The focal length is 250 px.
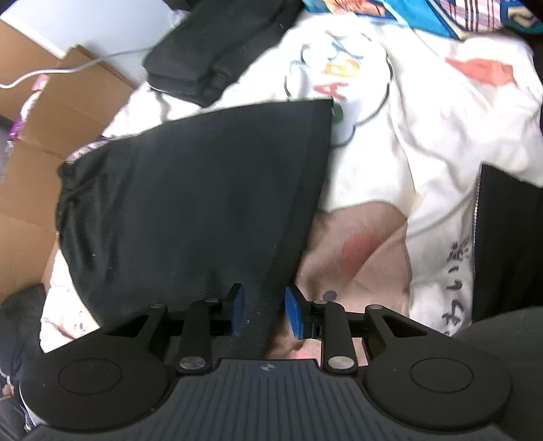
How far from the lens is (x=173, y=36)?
1.193ft

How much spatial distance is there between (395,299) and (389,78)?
21.7 centimetres

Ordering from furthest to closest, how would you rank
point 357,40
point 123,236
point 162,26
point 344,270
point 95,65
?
point 162,26 → point 95,65 → point 123,236 → point 357,40 → point 344,270

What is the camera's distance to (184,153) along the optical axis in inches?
11.23

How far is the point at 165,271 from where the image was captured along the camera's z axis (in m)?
0.252

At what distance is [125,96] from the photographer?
17.94 inches

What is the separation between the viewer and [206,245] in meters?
0.238

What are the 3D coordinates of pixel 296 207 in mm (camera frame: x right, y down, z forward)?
(23, -18, 209)

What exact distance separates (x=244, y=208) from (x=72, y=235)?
1.201 ft

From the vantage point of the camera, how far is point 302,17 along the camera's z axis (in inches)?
11.66

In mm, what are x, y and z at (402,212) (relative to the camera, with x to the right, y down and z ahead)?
(106, -13, 178)

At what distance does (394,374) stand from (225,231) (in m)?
0.201

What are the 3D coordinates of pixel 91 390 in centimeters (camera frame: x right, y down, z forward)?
(-4.2, 3.8, 3.9)

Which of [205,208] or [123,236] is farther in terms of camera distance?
[123,236]

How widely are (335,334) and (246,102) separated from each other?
0.965 ft

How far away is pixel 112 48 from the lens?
1.187 feet

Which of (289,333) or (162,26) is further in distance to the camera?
(162,26)

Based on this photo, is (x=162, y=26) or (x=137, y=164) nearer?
(x=137, y=164)

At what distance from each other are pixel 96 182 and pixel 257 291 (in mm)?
382

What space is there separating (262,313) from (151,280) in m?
0.147

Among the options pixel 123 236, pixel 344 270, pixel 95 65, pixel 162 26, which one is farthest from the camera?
pixel 162 26

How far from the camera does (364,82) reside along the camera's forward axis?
0.736 feet

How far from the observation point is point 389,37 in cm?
21.7
